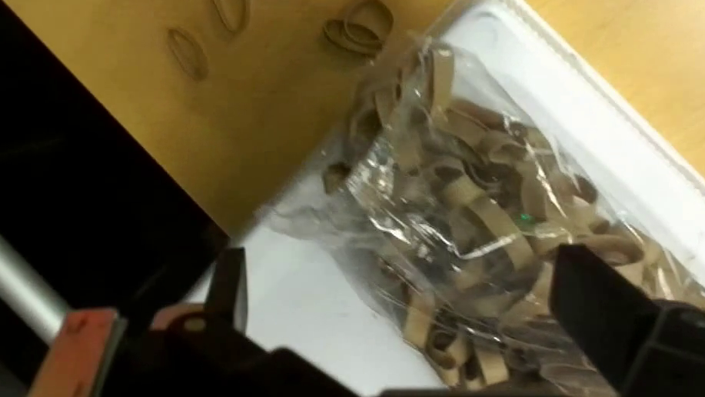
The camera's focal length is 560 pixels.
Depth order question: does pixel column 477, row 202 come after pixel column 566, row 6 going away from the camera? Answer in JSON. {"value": false}
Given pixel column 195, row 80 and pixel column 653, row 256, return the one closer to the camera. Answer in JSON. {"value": "pixel column 653, row 256"}
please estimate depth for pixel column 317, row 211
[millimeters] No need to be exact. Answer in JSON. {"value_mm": 405}
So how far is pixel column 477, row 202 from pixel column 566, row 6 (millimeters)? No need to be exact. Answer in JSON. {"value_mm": 221}
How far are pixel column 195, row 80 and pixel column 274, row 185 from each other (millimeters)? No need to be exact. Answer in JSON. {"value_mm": 135}
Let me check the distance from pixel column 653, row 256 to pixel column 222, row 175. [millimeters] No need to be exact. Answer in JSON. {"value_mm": 402}
